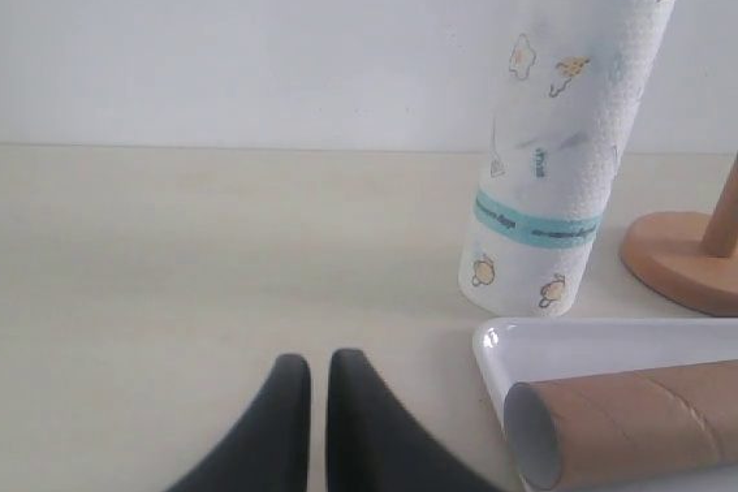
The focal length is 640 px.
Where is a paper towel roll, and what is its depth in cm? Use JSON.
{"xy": [562, 143], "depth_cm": 37.3}
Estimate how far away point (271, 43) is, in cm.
61.4
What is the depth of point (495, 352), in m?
0.40
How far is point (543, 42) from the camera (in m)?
0.35
